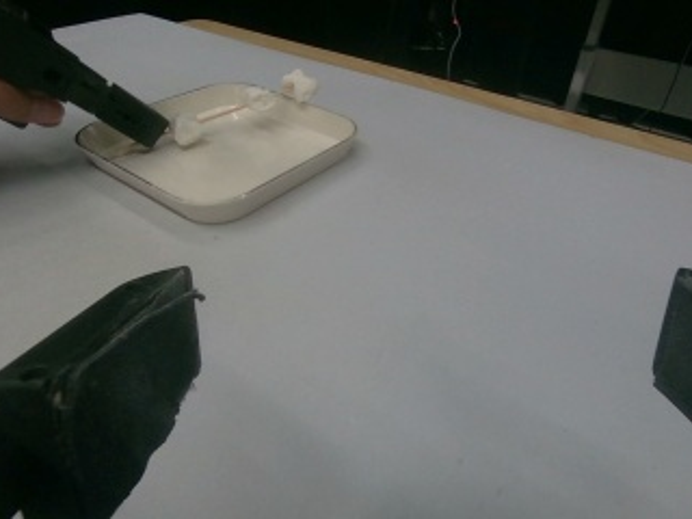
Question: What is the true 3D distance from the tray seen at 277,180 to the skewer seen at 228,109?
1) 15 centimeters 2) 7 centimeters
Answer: 1

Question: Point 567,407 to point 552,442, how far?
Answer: 2 centimeters

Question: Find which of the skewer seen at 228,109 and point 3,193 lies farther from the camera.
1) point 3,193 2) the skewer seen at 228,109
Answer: 2

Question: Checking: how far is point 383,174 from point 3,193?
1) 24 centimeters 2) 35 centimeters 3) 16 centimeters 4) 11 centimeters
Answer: 1

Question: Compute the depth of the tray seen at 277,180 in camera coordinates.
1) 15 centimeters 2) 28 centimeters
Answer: 2

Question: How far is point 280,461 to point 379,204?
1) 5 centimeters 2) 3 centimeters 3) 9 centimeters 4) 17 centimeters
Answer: 4

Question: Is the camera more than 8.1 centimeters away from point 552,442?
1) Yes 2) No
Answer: 1

